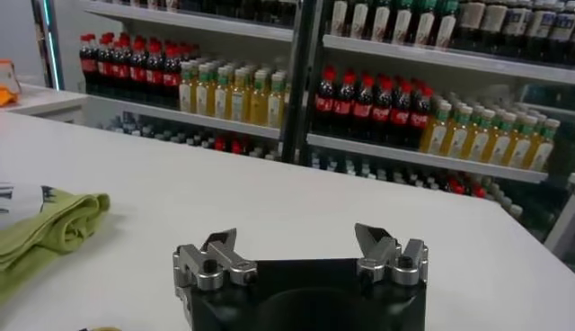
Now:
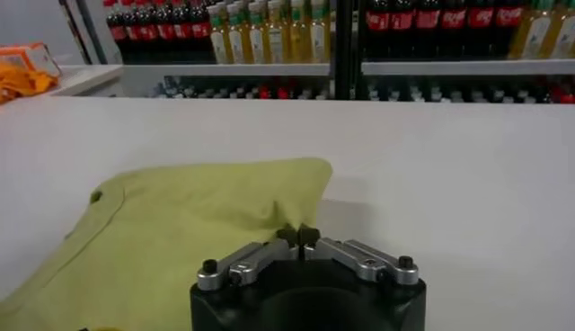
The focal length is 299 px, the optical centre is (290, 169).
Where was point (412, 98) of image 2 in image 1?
[346, 170]
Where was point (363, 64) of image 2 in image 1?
[308, 135]
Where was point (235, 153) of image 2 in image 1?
[187, 191]
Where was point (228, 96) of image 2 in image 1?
[185, 141]
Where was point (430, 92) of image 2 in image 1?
[361, 167]
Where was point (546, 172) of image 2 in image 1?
[414, 235]
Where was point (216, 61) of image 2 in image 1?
[179, 108]
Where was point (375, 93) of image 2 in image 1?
[317, 160]
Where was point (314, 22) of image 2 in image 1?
[272, 94]
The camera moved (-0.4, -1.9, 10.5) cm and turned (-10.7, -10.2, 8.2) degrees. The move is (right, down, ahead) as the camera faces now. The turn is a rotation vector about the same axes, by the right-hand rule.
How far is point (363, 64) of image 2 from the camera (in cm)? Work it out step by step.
Same point in image 1: (308, 135)
Lens distortion: small
With the camera's turn undone = (308, 135) rotated by (10.7, 10.2, -8.2) degrees = (355, 68)
Parallax in x = 355 - 363 = -8 px, too small to triangulate
Estimated depth ≈ 94.8 cm
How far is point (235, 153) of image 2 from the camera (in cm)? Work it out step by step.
Same point in image 1: (187, 191)
Lens distortion: small
With the camera's turn undone = (187, 191) rotated by (10.7, 10.2, -8.2) degrees = (244, 145)
Parallax in x = 244 - 235 = 9 px, too small to triangulate
Estimated depth ≈ 42.5 cm
